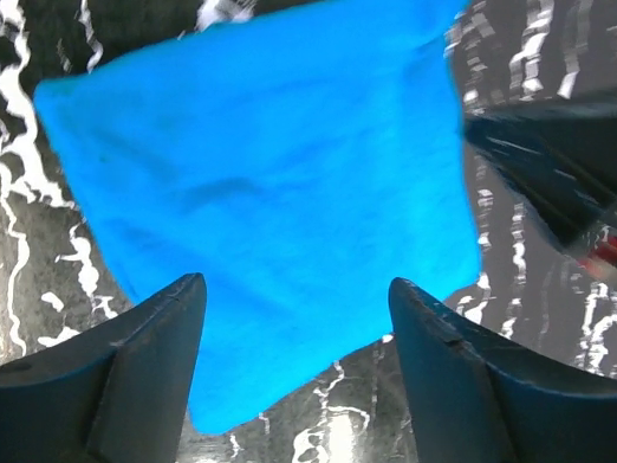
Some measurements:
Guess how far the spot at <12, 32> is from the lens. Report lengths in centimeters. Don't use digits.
Nineteen centimetres
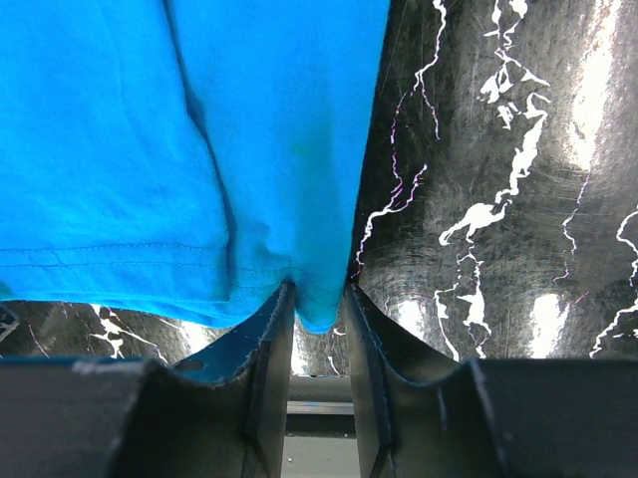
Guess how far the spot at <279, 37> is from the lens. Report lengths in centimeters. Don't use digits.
Ten centimetres
